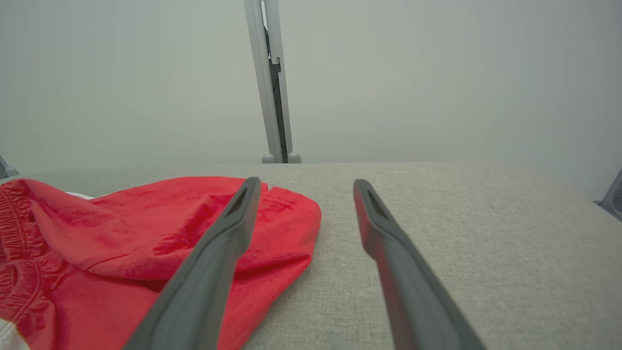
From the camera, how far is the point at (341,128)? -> Around 66.0 centimetres.
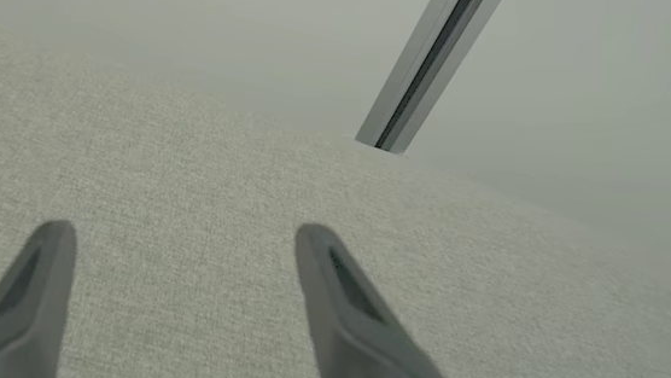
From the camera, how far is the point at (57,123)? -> Around 29.1 centimetres.
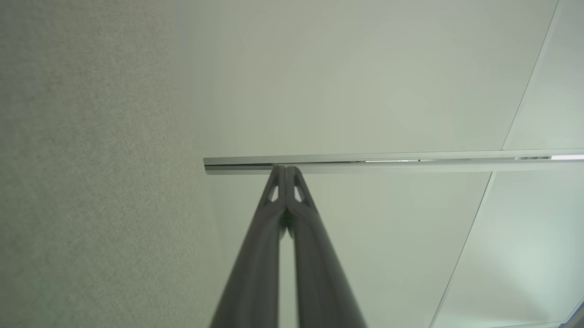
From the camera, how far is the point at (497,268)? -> Around 82.0 centimetres.
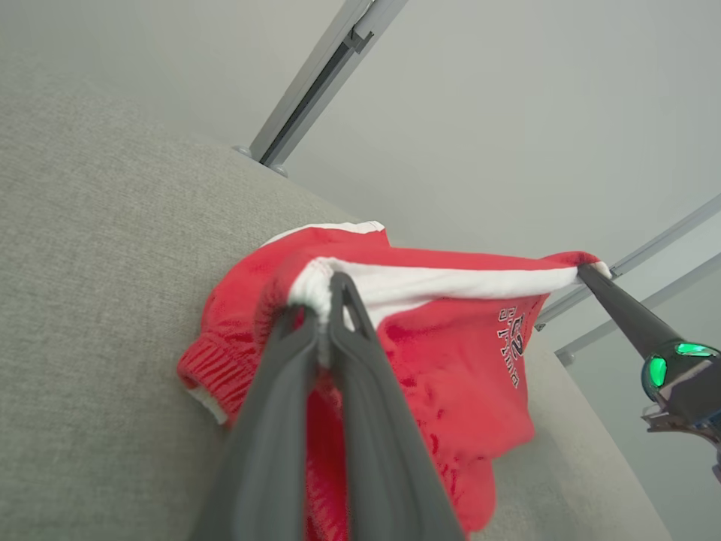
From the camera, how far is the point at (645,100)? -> Around 74.3 centimetres.
